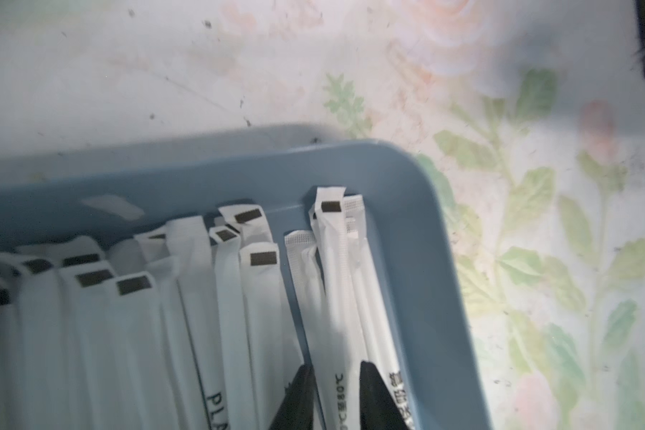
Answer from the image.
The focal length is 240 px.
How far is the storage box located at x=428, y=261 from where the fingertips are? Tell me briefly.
About 5.4 cm.
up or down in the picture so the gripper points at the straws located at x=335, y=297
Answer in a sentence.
I'd say up.
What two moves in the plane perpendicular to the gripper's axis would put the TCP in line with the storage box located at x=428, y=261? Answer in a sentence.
You'd move 3.8 cm to the right and 3.3 cm up.
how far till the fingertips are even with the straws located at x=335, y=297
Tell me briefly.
Looks like 1.8 cm.
